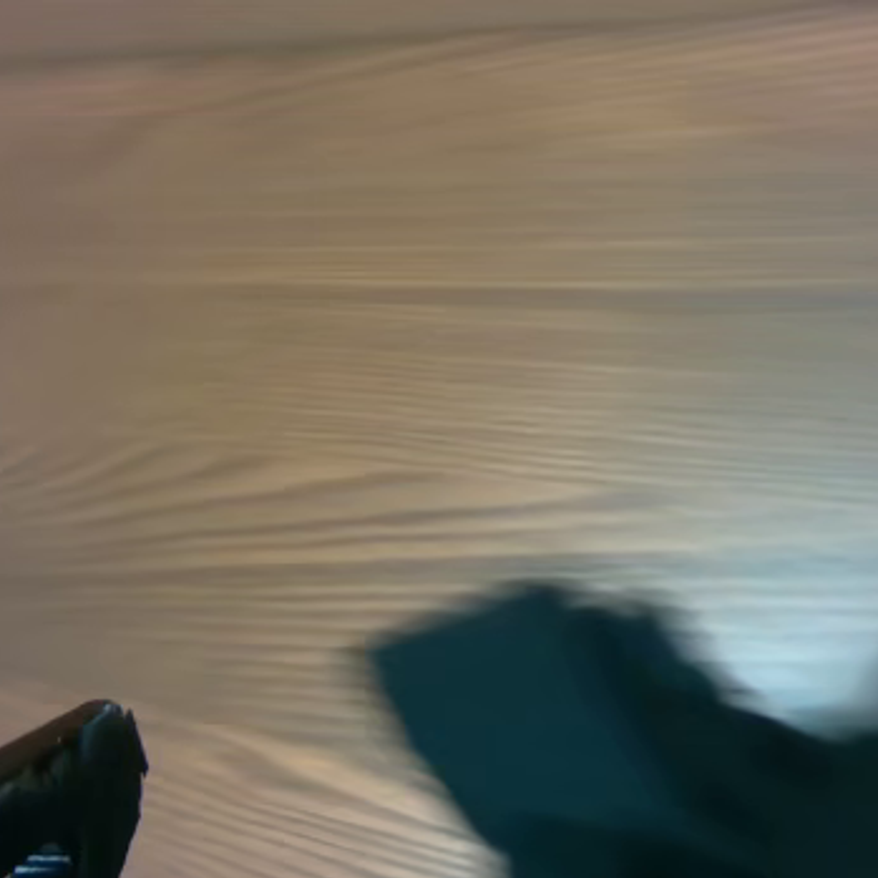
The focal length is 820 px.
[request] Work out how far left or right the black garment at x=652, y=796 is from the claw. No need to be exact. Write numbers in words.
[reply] Two inches right
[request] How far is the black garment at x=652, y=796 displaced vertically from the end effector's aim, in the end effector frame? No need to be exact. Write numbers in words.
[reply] Six inches down
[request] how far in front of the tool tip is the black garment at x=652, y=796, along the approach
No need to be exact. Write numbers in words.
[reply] Five inches
